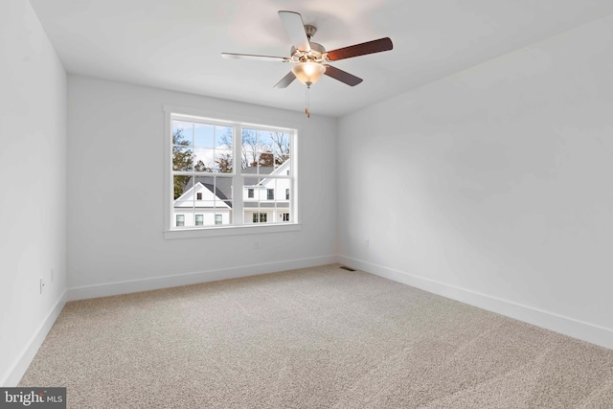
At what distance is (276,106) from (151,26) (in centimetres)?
226

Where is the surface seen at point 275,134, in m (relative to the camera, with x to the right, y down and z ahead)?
(-0.49, -1.10, 4.91)

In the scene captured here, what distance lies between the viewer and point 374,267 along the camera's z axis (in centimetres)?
451

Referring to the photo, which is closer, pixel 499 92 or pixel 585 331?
pixel 585 331

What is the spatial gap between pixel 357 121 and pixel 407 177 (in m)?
1.33

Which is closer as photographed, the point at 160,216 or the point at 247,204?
the point at 160,216

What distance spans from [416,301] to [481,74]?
244cm

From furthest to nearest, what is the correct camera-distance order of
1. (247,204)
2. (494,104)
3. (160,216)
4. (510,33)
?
(247,204) > (160,216) > (494,104) > (510,33)

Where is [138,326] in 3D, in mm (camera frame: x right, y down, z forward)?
(-1473, 1066, 2729)

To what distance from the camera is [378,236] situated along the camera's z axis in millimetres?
4438

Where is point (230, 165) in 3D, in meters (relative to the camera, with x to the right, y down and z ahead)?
(-1.10, -0.57, 4.48)

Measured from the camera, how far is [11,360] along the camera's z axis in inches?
71.6

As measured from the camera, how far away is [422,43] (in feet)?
8.94

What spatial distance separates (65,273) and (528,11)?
15.9 feet

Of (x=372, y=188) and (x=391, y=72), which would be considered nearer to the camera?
(x=391, y=72)

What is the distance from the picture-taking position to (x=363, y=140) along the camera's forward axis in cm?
468

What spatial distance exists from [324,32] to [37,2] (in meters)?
2.03

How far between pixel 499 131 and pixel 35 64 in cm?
394

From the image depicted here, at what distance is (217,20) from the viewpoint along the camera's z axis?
7.77ft

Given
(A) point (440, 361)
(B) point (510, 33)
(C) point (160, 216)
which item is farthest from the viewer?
(C) point (160, 216)

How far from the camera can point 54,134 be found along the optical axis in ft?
9.29

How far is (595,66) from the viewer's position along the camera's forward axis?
94.7 inches

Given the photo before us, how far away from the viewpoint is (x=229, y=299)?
345cm
